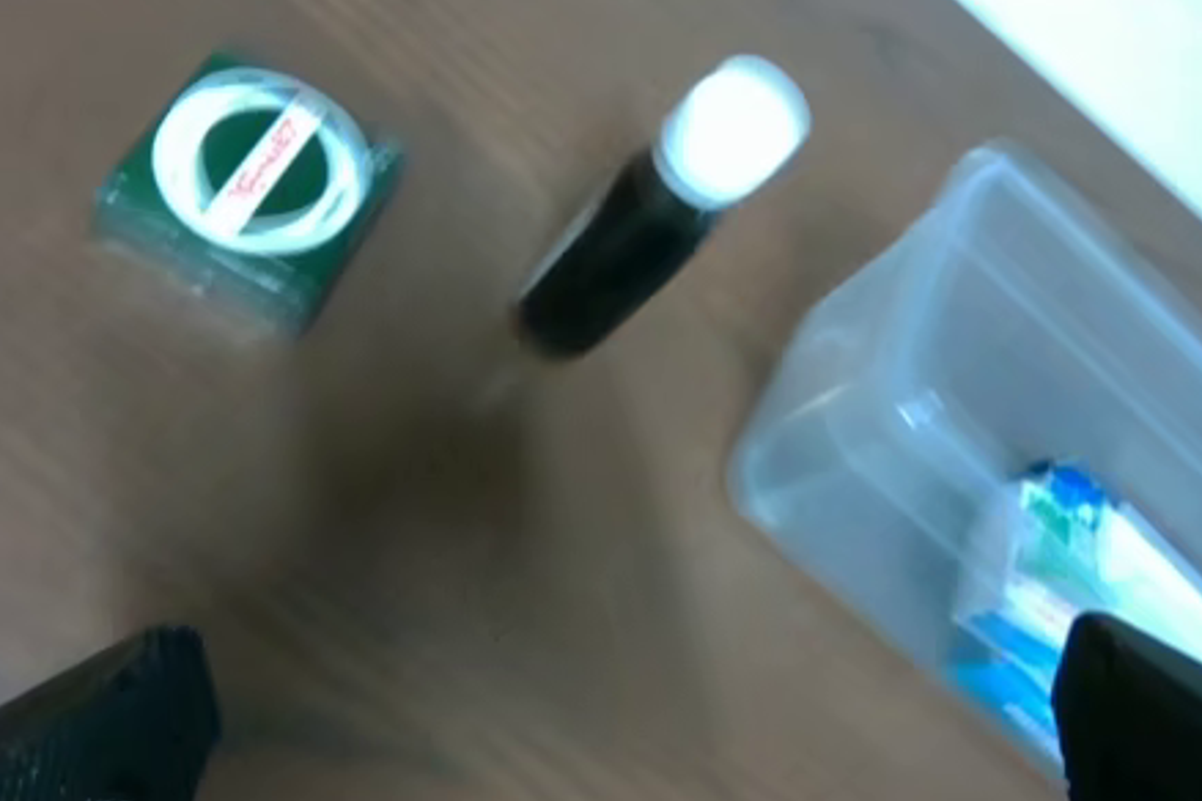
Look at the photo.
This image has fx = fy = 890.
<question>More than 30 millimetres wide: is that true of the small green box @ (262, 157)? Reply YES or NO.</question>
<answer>YES</answer>
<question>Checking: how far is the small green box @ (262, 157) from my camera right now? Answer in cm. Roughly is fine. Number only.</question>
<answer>26</answer>
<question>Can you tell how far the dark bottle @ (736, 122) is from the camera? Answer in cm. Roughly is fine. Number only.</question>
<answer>23</answer>
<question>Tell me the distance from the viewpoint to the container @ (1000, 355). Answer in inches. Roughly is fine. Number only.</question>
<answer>14</answer>
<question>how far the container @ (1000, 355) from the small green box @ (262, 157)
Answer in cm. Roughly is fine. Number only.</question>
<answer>28</answer>
